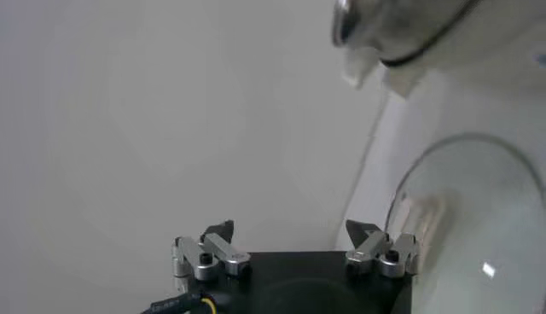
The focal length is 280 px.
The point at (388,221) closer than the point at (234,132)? yes
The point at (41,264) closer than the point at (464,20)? no
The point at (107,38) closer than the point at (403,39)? no
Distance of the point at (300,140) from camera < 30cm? no
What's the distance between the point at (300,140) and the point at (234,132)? 16.9cm
